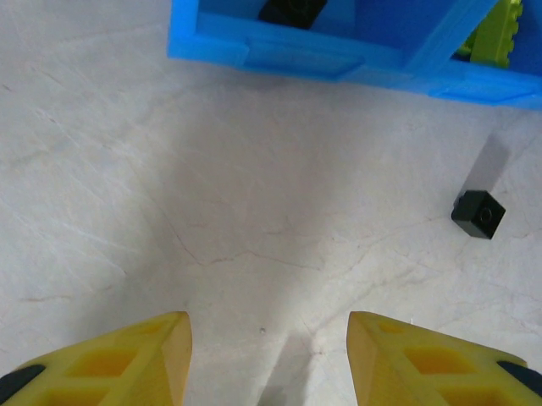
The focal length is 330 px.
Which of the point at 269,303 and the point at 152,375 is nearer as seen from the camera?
the point at 152,375

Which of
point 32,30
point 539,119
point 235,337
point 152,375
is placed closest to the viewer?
point 152,375

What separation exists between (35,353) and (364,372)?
0.204 metres

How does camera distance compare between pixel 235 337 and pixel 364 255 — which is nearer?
pixel 235 337

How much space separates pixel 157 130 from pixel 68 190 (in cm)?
6.4

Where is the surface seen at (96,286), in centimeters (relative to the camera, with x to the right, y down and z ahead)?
(-10.6, 5.1, 20.6)

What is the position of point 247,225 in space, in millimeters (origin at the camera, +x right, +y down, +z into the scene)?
(-13, 15, 236)

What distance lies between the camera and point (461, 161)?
29.9cm

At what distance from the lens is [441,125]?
289mm

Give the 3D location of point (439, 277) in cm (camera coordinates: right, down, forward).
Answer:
(15.5, 6.6, 29.7)

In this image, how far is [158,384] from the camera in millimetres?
68

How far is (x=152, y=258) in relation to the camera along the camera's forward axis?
0.216m

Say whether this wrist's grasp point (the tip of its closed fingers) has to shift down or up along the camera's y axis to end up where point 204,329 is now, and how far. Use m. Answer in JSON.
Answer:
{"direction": "down", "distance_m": 0.052}

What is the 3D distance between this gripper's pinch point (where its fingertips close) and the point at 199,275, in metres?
0.142

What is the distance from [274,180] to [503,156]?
236 mm

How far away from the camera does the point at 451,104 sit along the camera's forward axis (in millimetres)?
292

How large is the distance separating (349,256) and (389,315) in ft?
0.220

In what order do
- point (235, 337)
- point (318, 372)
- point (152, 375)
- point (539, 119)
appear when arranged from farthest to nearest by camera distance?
point (539, 119) > point (318, 372) > point (235, 337) > point (152, 375)

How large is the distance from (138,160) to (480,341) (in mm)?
347

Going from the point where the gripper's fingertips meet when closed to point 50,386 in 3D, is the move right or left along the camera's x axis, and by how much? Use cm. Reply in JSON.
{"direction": "left", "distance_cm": 3.8}

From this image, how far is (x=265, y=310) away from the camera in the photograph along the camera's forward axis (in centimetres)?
24.3

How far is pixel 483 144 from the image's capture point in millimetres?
307

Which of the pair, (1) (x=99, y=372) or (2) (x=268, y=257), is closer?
(1) (x=99, y=372)

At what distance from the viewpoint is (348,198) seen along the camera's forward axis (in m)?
0.262

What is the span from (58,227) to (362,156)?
0.714 ft

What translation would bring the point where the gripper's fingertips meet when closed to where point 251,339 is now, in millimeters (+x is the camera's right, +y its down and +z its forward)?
(-11, 63, 148)

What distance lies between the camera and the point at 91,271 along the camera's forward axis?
20.4 cm
